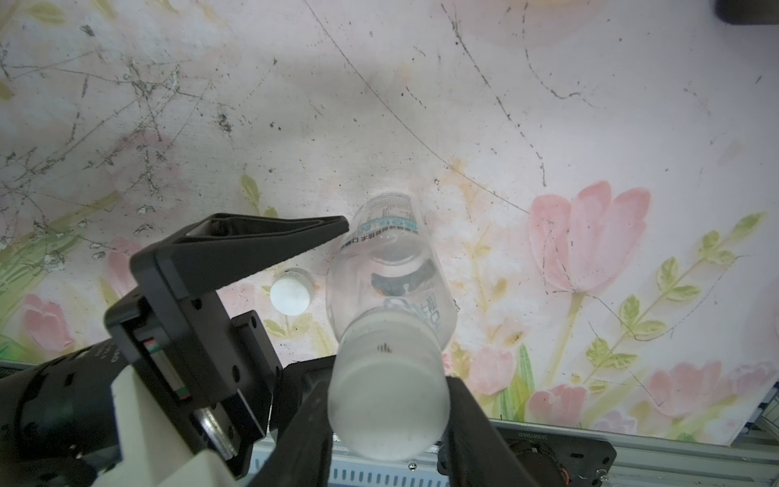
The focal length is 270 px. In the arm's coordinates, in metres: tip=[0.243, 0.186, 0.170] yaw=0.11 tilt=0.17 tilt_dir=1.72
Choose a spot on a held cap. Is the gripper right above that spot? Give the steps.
Held cap: pixel (388, 392)
Going straight down, the gripper lands at: (387, 393)
Error right in the image ≈ 0.000 m
Error up in the image ≈ 0.011 m
Image right, in the arm's axes = (cos(yaw), sin(yaw)) = (cos(0.11), sin(0.11)) = (0.994, 0.110)
Image up, in the arm's axes = (-sin(yaw), cos(yaw)) = (-0.110, 0.994)
Move = error right × image right + error up × image up = 0.000 × (0.994, 0.110) + 0.011 × (-0.110, 0.994) = (-0.001, 0.011) m
New position = tip + move = (0.243, 0.186) + (-0.001, 0.011) = (0.242, 0.197) m
Distance to move = √((-0.001)² + 0.011²) = 0.011 m
Lined up (within 0.02 m)? 0.011 < 0.02, so yes
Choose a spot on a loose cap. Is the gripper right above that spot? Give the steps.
Loose cap: pixel (290, 290)
Going straight down, the gripper lands at: (387, 393)
Error right in the image ≈ -0.093 m
Error up in the image ≈ -0.044 m, after correcting for the viewing angle (in raw pixels, the point is above the landing spot)
Image right, in the arm's axes = (cos(yaw), sin(yaw)) = (cos(0.11), sin(0.11)) = (0.994, 0.110)
Image up, in the arm's axes = (-sin(yaw), cos(yaw)) = (-0.110, 0.994)
Move = error right × image right + error up × image up = -0.093 × (0.994, 0.110) + (-0.044) × (-0.110, 0.994) = (-0.088, -0.054) m
New position = tip + move = (0.243, 0.186) + (-0.088, -0.054) = (0.155, 0.132) m
Distance to move = √((-0.088)² + (-0.054)²) = 0.103 m
Lined up (within 0.02 m)? 0.103 ≥ 0.02, so no
